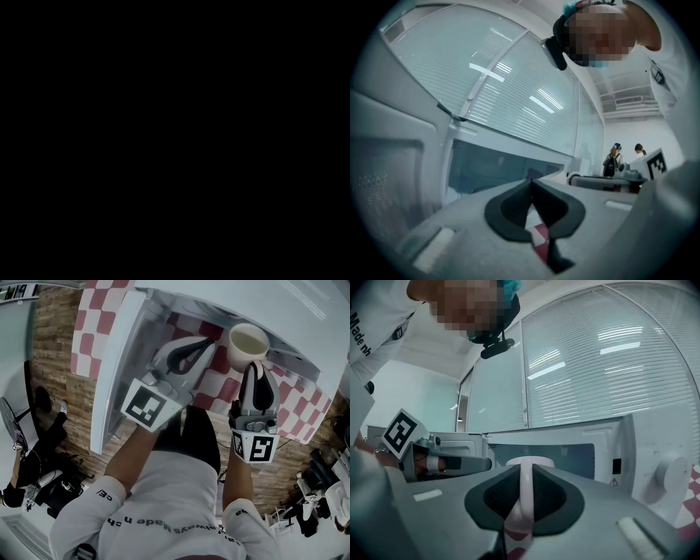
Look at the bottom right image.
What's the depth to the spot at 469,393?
It's about 163.7 cm away.
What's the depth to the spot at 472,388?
It's about 155.1 cm away.
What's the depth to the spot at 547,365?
It's about 58.7 cm away.
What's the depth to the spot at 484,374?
It's about 128.7 cm away.
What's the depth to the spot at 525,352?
It's about 74.6 cm away.
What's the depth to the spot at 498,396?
It's about 94.9 cm away.
